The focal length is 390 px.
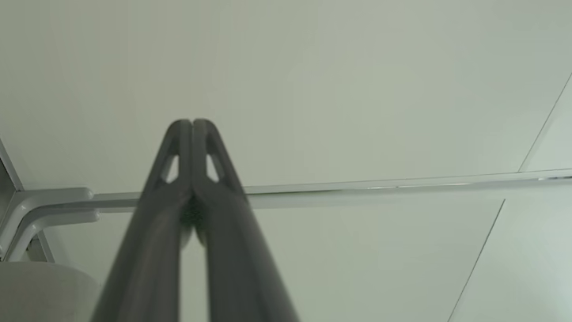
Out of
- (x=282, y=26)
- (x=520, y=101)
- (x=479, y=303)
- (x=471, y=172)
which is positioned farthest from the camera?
(x=479, y=303)

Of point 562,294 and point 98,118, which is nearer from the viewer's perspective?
point 98,118

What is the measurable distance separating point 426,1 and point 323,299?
898 millimetres

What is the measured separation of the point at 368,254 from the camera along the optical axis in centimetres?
114.6

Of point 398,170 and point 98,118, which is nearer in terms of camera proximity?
point 98,118

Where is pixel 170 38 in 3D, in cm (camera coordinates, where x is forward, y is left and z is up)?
(65.6, 20.4, 22.1)

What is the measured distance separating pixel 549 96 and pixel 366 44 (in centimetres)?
43.4

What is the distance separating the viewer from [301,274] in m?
1.17

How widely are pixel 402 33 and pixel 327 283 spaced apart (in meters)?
0.76

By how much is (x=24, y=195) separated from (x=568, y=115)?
4.098 feet

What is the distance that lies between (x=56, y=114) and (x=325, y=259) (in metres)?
0.79

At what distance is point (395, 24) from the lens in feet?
2.38

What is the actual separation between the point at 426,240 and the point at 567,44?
22.06 inches

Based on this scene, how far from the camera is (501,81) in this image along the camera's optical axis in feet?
2.81

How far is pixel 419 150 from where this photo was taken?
946 mm

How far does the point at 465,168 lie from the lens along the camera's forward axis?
1.01 meters

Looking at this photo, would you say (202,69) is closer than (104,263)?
Yes

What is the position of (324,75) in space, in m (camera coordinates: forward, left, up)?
(0.771, -0.076, 0.168)

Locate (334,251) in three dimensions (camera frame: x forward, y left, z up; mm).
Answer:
(1123, -123, -238)

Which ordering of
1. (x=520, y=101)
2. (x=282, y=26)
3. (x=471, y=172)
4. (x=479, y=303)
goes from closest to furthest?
1. (x=282, y=26)
2. (x=520, y=101)
3. (x=471, y=172)
4. (x=479, y=303)

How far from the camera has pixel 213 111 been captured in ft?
2.54

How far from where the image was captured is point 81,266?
103.5 cm

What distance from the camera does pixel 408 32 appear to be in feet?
2.44
